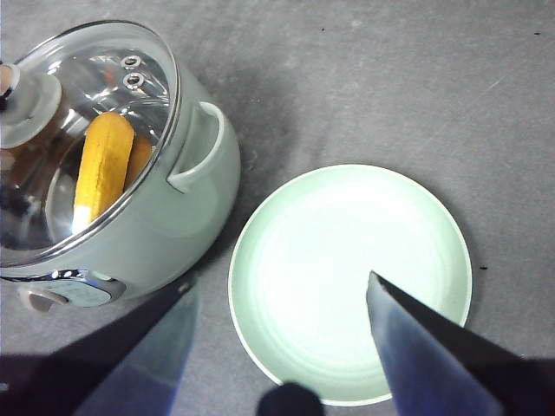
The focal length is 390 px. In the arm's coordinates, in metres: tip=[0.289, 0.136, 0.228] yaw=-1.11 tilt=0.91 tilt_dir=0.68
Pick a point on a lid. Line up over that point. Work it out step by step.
Lid: pixel (114, 67)
Going straight down, the gripper lands at: (353, 365)
Offset right in the picture: about -0.188 m
Offset up in the picture: about 0.252 m
Picture right, in the arm's axes = (cos(yaw), sin(yaw)) = (cos(-1.11), sin(-1.11)) = (0.445, -0.896)
Picture up, in the arm's axes = (-sin(yaw), cos(yaw)) = (0.896, 0.445)
Move = offset right * picture right + offset up * picture up = -0.188 * (0.445, -0.896) + 0.252 * (0.896, 0.445) = (0.142, 0.281) m
New position = tip + move = (0.289, 0.136) + (0.142, 0.281) = (0.431, 0.417) m
Length of the move = sqrt(0.142^2 + 0.281^2) = 0.315 m
Lined up before moving (within 0.02 m)? 0.315 >= 0.02, so no
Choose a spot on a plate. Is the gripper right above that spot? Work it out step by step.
Plate: pixel (343, 221)
Going straight down, the gripper lands at: (353, 365)
Offset right in the picture: about 0.003 m
Offset up in the picture: about 0.123 m
Picture right, in the arm's axes = (cos(yaw), sin(yaw)) = (cos(-1.11), sin(-1.11)) = (0.445, -0.896)
Picture up, in the arm's axes = (-sin(yaw), cos(yaw)) = (0.896, 0.445)
Move = offset right * picture right + offset up * picture up = 0.003 * (0.445, -0.896) + 0.123 * (0.896, 0.445) = (0.112, 0.052) m
New position = tip + move = (0.289, 0.136) + (0.112, 0.052) = (0.401, 0.188) m
Length of the move = sqrt(0.112^2 + 0.052^2) = 0.123 m
Lined up (within 0.02 m)? 0.123 >= 0.02, so no
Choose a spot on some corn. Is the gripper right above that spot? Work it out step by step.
Corn: pixel (108, 140)
Going straight down, the gripper lands at: (353, 365)
Offset right in the picture: about -0.214 m
Offset up in the picture: about 0.203 m
Picture right, in the arm's axes = (cos(yaw), sin(yaw)) = (cos(-1.11), sin(-1.11)) = (0.445, -0.896)
Picture up, in the arm's axes = (-sin(yaw), cos(yaw)) = (0.896, 0.445)
Move = offset right * picture right + offset up * picture up = -0.214 * (0.445, -0.896) + 0.203 * (0.896, 0.445) = (0.087, 0.282) m
New position = tip + move = (0.289, 0.136) + (0.087, 0.282) = (0.376, 0.418) m
Length of the move = sqrt(0.087^2 + 0.282^2) = 0.295 m
Lined up (within 0.02 m)? 0.295 >= 0.02, so no
